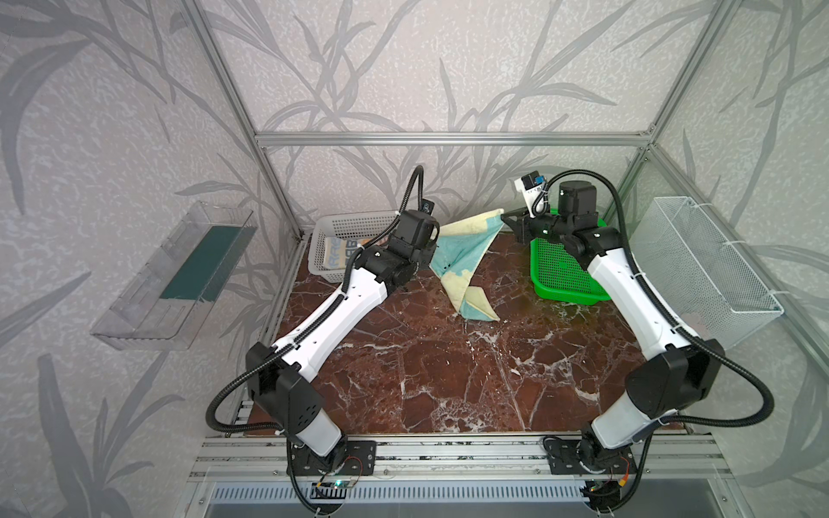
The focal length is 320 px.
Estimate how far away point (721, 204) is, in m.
0.764
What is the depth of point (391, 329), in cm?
97.7
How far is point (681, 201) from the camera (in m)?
0.821
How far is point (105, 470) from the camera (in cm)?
55.1
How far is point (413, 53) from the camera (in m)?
0.814
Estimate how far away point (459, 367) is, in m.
0.901
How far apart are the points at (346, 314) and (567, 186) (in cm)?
46.0
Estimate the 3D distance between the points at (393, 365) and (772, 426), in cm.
84.3
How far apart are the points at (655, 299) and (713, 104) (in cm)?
63.7
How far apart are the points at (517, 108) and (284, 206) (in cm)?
84.9
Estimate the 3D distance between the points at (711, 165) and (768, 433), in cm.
60.7
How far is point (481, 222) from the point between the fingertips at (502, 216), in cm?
5.4
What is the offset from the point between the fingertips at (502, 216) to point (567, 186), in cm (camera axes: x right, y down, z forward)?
8.5, -3.2, -18.5
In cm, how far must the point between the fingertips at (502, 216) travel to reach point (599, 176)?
23.1
